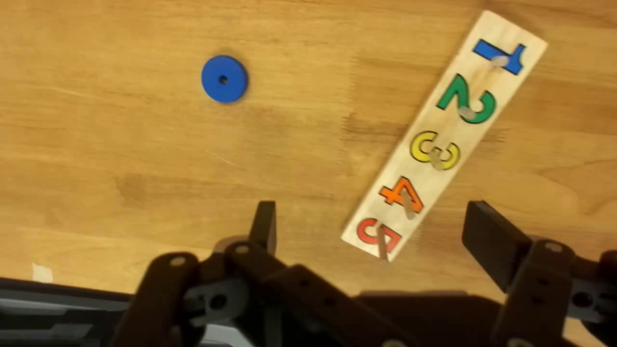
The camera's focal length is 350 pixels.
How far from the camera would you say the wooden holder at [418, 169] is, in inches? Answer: 12.0 in
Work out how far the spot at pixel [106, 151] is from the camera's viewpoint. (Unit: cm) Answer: 34.0 cm
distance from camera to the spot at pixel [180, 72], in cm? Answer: 30.4 cm
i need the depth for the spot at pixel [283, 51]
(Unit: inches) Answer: 11.3 in
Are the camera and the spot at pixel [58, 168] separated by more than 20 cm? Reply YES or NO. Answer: YES
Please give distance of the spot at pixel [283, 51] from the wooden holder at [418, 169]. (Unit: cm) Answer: 15.0 cm
